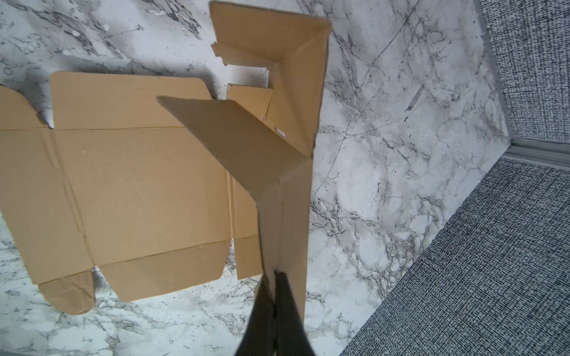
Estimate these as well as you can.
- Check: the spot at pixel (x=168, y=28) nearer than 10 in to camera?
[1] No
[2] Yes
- [2] Yes
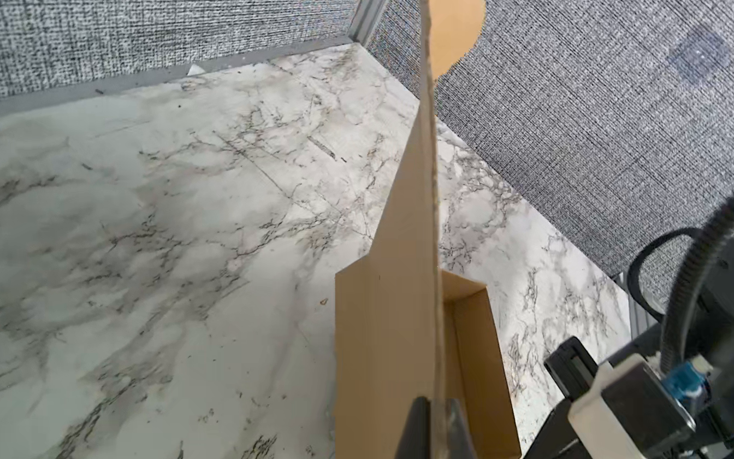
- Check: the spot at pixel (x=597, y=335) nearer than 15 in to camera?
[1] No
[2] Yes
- [1] No
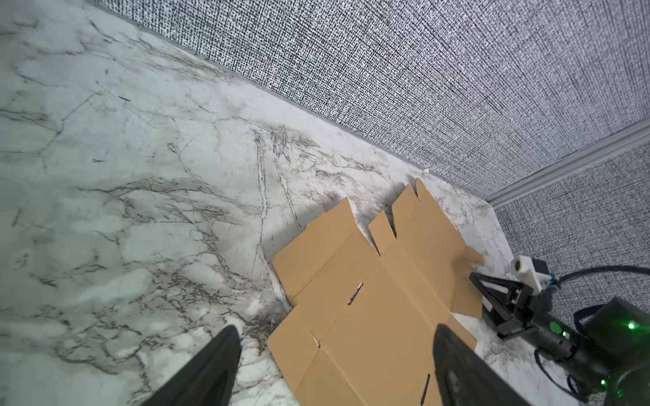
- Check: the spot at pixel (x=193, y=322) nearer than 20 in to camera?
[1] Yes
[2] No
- [1] Yes
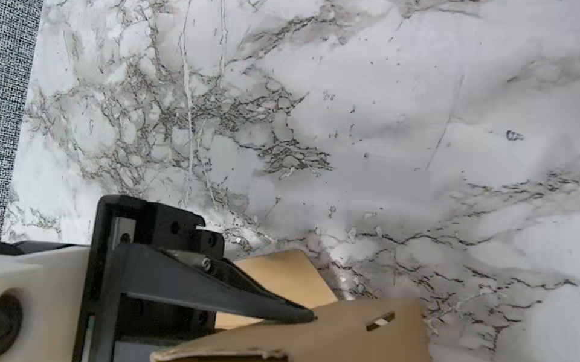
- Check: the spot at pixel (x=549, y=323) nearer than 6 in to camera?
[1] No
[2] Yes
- [1] No
